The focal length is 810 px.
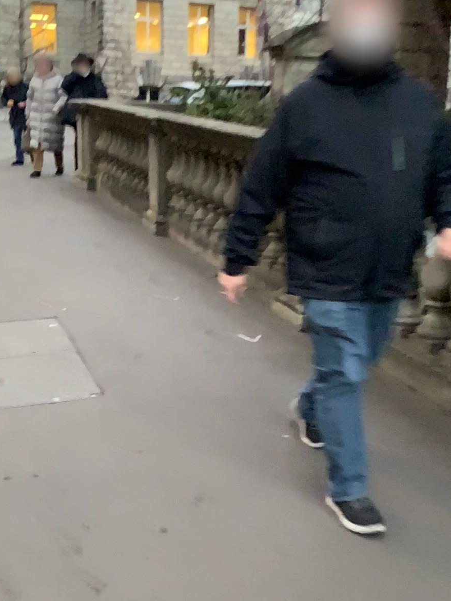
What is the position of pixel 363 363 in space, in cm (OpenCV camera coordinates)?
(48, 22, 282)

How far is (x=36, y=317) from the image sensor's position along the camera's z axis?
4848mm

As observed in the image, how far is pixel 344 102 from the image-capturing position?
2.63m

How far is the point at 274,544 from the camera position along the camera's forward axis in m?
2.50

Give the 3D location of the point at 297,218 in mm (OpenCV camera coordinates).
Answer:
(235, -268, 2672)

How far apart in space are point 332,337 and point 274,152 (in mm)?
634

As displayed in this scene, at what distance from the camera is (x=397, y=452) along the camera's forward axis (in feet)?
10.5

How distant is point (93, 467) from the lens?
9.80 feet

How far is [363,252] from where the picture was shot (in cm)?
262

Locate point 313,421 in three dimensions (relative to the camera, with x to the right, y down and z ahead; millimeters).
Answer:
(313, 434, 2885)

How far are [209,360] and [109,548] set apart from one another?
5.89 feet

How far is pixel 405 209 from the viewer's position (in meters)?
2.64

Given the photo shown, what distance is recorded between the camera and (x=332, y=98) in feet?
8.63

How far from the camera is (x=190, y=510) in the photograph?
2698 millimetres
